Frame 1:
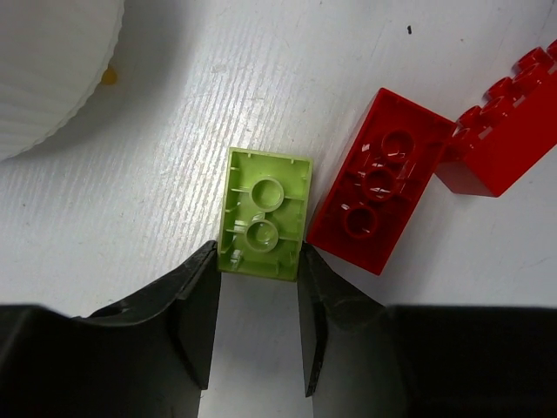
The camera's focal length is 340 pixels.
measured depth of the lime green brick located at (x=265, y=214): 5.2 in
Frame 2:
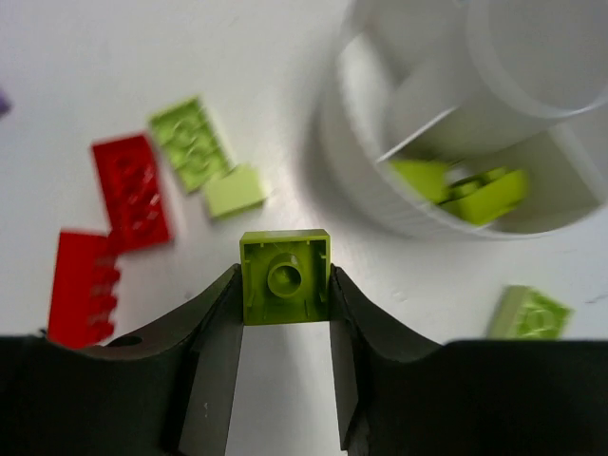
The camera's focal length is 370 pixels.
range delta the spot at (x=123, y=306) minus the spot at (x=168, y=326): 5.4 in
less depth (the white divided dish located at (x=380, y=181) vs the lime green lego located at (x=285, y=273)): the lime green lego
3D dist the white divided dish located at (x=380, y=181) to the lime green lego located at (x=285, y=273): 2.3 in
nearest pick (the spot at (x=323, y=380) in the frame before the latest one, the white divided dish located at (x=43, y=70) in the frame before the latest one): the spot at (x=323, y=380) in the frame before the latest one
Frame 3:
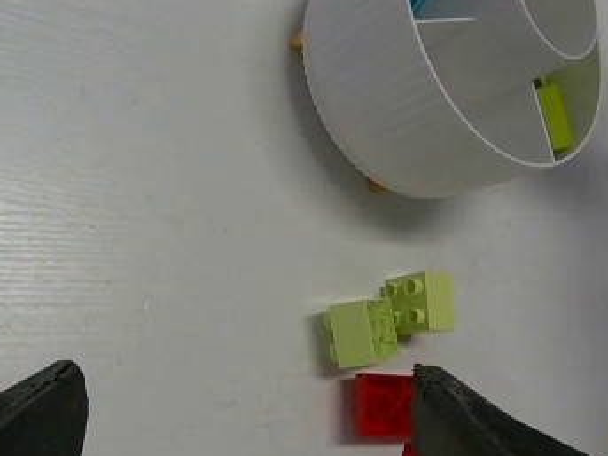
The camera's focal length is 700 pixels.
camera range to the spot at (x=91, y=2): 12.7 in
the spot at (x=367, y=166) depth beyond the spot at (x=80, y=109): 2.0 in
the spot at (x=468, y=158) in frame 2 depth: 7.6 in
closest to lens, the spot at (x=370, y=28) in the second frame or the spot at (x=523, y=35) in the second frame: the spot at (x=523, y=35) in the second frame
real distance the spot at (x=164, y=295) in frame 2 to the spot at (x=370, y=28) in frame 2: 8.0 in
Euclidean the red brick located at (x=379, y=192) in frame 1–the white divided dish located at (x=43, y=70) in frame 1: 4.6 in
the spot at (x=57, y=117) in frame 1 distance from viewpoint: 4.7 in
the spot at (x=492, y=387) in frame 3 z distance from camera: 16.9 in
